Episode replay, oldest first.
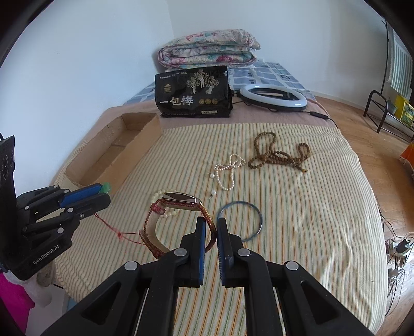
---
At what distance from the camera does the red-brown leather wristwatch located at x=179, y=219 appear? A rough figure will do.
10 inches
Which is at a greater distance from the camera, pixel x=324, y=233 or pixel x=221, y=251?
pixel x=324, y=233
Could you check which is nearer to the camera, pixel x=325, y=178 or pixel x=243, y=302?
pixel x=243, y=302
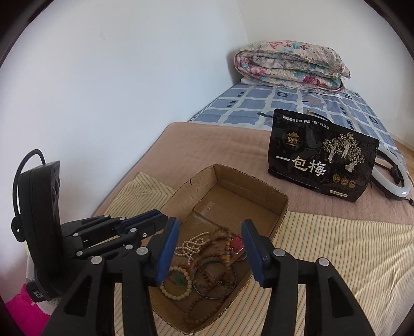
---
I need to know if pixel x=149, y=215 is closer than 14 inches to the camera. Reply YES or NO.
YES
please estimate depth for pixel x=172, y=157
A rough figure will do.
18 inches
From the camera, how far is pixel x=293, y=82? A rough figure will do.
29 inches
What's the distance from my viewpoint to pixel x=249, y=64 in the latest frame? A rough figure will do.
31 inches
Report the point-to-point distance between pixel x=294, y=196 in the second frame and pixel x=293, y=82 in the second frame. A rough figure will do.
33 inches
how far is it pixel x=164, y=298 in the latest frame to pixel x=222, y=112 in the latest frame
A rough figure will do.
26 inches
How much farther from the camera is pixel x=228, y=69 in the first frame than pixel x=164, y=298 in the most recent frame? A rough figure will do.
29 inches
